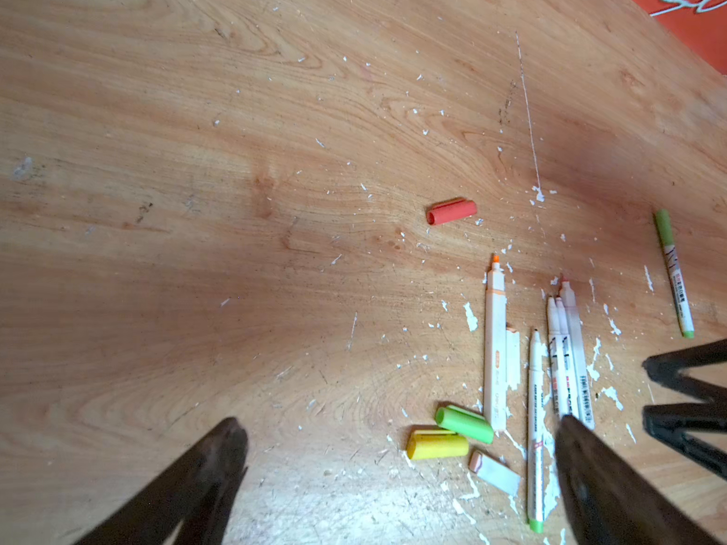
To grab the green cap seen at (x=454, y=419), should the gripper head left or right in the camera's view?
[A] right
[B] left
[A]

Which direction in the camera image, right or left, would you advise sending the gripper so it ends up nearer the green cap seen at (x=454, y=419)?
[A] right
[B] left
[A]

